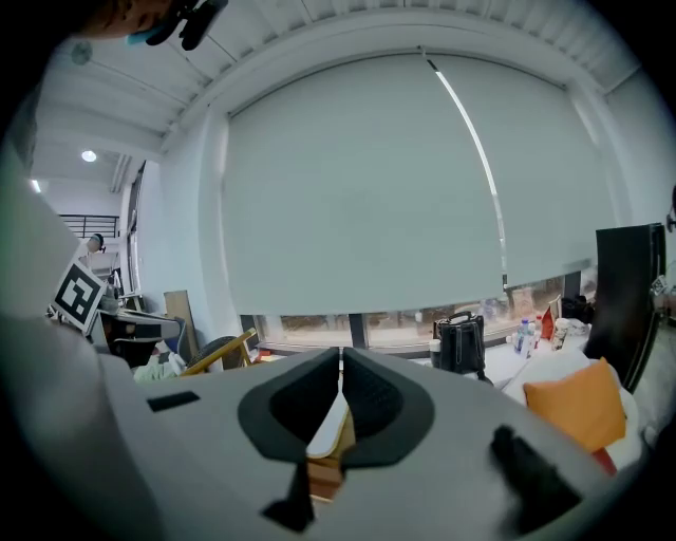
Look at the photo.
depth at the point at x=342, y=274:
83.1cm
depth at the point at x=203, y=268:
88.1cm
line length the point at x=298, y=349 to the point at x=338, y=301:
60.5cm
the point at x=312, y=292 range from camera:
88.7cm
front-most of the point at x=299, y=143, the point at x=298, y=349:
The point at x=299, y=143
